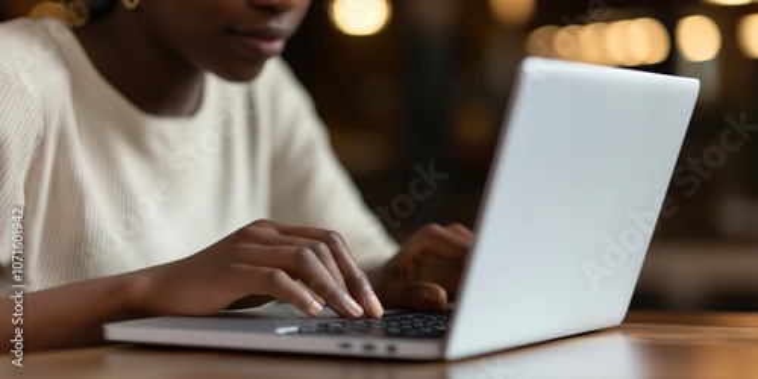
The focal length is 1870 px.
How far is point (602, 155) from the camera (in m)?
1.209
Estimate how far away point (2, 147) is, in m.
1.541
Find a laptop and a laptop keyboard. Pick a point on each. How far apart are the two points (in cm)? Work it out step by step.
Laptop: pixel (523, 231), depth ≈ 115.8 cm
Laptop keyboard: pixel (387, 326), depth ≈ 124.9 cm
Offset in the image plane ≈ 10.7 cm
Depth offset = 124.9 - 115.8 = 9.1 cm
Distance = √(offset in the image plane² + depth offset²) = √(10.7² + 9.1²) = 14.0 cm
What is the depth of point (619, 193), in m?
1.258
